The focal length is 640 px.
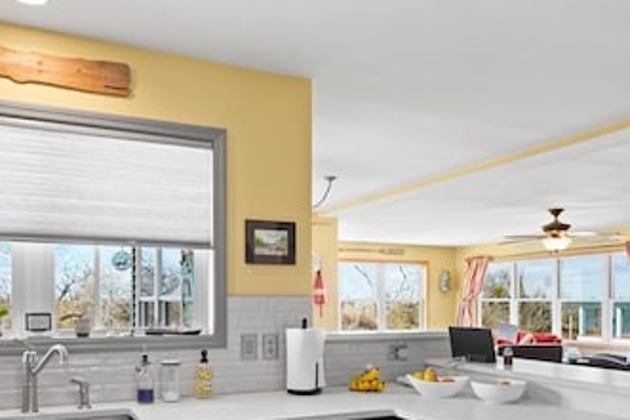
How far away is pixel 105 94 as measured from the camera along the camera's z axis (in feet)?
9.45

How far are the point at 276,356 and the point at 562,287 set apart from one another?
27.1 feet

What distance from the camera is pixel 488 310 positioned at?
11485 millimetres

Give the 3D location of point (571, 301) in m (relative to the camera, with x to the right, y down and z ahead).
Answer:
(4.08, 1.47, 10.00)

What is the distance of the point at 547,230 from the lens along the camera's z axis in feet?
21.9

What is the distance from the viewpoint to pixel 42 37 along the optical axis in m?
2.80

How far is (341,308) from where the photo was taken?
37.0 ft

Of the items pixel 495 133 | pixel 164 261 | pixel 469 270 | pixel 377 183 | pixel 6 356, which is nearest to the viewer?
pixel 6 356

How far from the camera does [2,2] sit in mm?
2554

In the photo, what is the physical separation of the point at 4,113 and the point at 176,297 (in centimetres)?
110

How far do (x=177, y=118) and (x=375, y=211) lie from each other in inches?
194

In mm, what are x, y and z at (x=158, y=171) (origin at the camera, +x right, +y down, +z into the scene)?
(-723, -168, 2983)

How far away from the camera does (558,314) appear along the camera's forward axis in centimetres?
1019

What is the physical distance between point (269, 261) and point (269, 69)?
3.13ft

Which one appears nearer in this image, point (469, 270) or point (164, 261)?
point (164, 261)

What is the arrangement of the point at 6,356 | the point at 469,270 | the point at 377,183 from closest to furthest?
the point at 6,356, the point at 377,183, the point at 469,270

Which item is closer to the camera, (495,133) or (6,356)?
(6,356)

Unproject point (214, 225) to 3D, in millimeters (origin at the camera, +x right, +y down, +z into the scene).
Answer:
(-484, 80, 3064)

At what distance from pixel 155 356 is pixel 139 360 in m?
0.07

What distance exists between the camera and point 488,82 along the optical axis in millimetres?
3442

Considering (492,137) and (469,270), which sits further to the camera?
(469,270)

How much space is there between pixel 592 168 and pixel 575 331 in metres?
5.47

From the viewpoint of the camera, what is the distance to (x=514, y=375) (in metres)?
2.80
